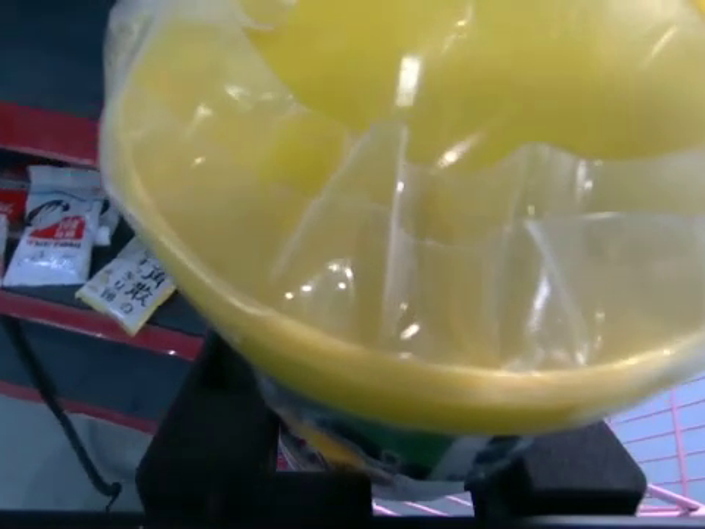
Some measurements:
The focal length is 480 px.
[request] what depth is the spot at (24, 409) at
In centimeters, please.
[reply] Maybe 107.7 centimeters.
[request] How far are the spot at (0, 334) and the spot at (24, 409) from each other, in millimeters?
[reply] It's about 185 millimeters.
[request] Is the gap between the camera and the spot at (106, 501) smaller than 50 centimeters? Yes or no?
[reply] No.
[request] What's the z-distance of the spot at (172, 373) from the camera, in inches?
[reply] That's 42.4 inches.
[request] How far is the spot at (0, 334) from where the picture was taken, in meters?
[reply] About 1.087 meters from the camera.
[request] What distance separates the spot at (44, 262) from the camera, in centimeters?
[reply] Its depth is about 74.7 centimeters.
